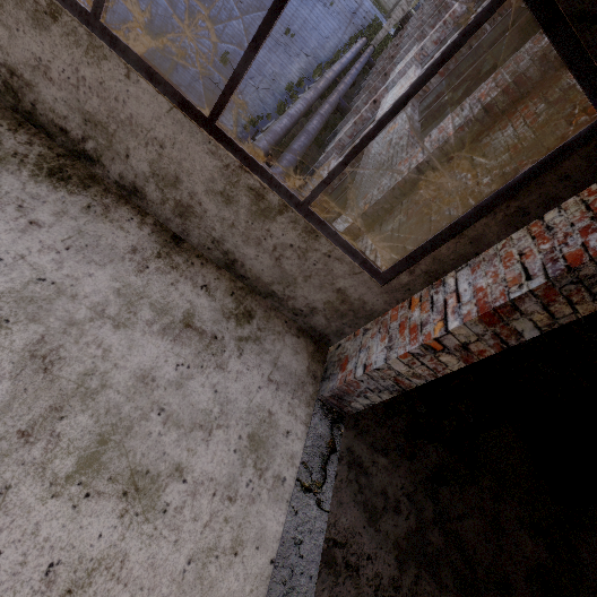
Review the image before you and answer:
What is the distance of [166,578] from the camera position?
167 centimetres

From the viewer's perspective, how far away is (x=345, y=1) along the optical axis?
133ft

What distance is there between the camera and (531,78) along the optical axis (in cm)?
297

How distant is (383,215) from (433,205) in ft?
3.06

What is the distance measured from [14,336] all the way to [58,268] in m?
0.45

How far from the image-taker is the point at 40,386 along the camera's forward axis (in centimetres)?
176

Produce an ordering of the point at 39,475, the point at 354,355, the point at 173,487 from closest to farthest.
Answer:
the point at 39,475 < the point at 173,487 < the point at 354,355

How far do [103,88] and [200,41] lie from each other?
15.6m

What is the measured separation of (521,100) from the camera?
3080mm

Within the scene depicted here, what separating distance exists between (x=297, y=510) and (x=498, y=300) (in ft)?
5.57

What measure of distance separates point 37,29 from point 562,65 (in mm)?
3675

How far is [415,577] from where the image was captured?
97.0 inches

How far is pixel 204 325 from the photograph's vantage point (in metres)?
2.47

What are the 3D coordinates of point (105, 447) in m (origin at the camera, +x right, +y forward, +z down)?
(-0.92, 1.79, 0.72)

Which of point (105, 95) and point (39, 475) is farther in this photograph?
point (105, 95)

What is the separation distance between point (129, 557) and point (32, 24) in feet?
8.92

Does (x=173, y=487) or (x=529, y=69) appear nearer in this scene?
(x=173, y=487)

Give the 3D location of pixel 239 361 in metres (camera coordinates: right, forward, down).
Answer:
(-0.40, 2.50, 0.43)

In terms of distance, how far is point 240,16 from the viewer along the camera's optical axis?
1859 centimetres

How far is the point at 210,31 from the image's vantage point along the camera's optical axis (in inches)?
617

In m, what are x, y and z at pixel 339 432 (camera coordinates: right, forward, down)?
(0.32, 2.70, 1.01)

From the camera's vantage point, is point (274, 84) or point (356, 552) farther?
point (274, 84)

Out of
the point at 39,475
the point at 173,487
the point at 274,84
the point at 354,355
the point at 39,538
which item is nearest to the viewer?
the point at 39,538
